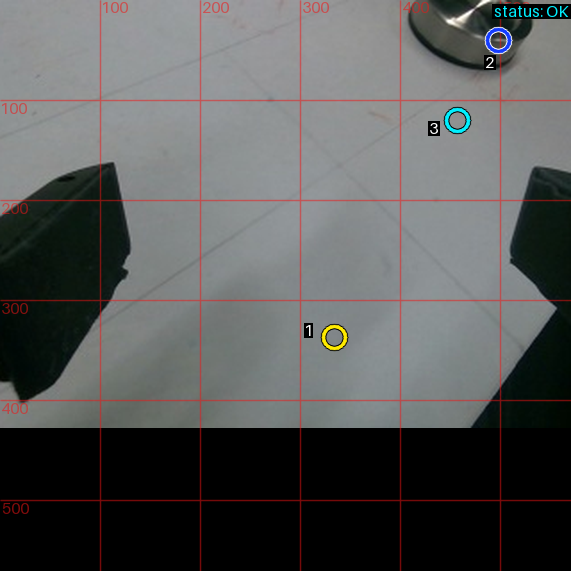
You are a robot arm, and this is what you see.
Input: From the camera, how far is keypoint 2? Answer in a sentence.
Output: The scene depth at keypoint 2 is 22.2 centimeters.
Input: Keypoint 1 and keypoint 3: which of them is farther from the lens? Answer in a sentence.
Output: Ranking keypoint 1 and keypoint 3 by depth, the farther comes out as keypoint 3.
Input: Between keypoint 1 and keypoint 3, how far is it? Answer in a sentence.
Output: The Euclidean distance from keypoint 3 to keypoint 1 measures 14.0 centimeters.
